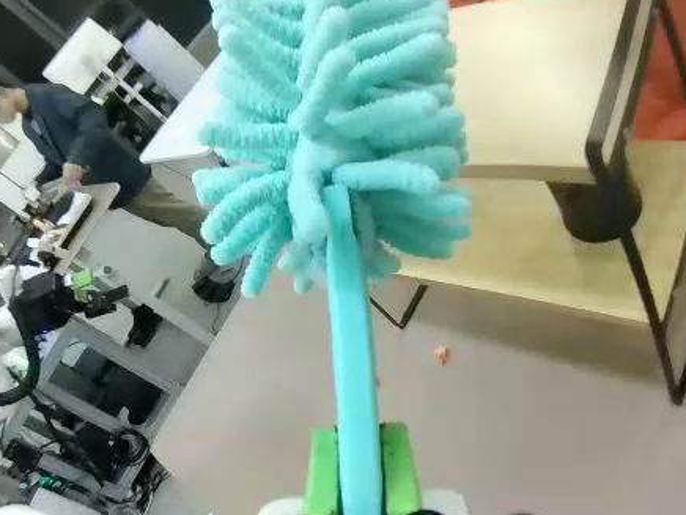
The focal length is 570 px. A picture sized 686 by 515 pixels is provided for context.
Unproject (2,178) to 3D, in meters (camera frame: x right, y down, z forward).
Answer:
(-3.323, -0.842, 4.932)

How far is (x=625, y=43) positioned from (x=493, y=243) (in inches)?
9.93

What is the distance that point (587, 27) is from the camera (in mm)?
356

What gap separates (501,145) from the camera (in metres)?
0.35

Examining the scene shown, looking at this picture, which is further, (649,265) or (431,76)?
(649,265)

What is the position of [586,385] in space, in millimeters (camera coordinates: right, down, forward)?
(260, 129, 560)

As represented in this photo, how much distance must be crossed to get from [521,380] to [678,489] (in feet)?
0.72

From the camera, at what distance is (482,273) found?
0.53m

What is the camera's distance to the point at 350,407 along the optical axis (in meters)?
0.12

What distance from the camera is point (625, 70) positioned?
0.31 m

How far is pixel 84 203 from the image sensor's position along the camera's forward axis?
1.98 meters

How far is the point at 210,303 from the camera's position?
2789 millimetres

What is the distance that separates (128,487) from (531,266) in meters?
2.12

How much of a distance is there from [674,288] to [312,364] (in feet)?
1.78

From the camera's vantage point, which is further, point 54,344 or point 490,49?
point 54,344

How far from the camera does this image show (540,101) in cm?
34.6

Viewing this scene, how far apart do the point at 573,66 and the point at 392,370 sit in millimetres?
482

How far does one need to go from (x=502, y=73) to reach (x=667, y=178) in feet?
0.66

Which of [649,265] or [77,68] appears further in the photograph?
[77,68]

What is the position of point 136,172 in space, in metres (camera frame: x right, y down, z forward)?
(-0.854, -0.366, 2.268)

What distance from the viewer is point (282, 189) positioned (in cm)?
15.1

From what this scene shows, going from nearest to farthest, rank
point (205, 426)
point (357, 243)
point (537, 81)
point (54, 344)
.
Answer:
point (357, 243), point (537, 81), point (205, 426), point (54, 344)

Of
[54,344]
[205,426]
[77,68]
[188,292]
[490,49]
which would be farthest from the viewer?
[77,68]
